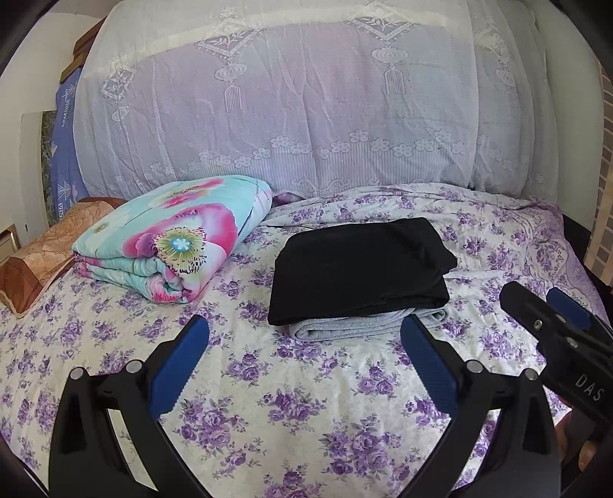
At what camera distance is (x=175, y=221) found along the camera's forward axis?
0.404 m

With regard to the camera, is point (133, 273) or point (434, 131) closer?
point (133, 273)

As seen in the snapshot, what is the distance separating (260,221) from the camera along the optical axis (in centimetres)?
61.5

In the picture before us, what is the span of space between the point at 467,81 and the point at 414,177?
34.8 cm

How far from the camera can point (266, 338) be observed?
0.316m

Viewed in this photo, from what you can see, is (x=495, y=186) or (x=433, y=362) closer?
(x=433, y=362)

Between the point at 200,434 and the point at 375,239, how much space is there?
0.362 metres

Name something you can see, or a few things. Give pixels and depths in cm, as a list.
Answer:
- bed [307,414]: 21.6 cm
- folded quilt [172,238]: 35.8 cm

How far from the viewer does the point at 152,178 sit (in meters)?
0.704

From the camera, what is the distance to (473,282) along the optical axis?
40.6cm

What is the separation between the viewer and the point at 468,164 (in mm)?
499

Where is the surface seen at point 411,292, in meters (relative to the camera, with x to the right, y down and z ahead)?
(0.144, 0.055, 0.293)

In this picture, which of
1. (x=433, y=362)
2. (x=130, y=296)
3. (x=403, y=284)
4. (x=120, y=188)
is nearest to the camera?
(x=433, y=362)

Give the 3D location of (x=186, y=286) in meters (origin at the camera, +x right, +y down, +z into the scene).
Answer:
(-0.193, 0.057, 0.349)

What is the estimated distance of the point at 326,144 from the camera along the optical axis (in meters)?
0.598

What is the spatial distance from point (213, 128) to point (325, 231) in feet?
1.623

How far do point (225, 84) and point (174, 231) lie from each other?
485 mm

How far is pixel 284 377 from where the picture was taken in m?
0.261
